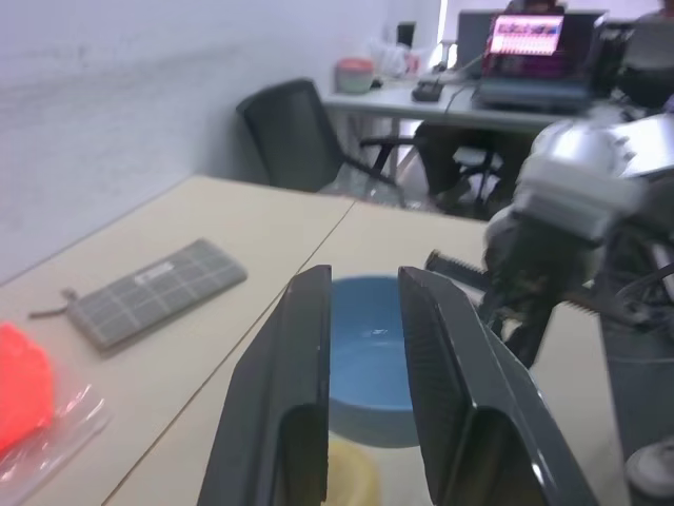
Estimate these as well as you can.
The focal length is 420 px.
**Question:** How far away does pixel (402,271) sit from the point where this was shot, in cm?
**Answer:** 9.4 centimeters

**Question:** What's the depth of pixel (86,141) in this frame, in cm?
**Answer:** 70.3 centimeters

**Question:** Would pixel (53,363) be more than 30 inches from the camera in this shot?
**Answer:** Nope

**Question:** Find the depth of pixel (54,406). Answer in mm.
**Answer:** 416 millimeters

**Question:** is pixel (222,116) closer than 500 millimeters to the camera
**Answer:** Nope

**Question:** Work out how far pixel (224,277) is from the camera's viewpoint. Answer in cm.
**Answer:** 57.9 centimeters

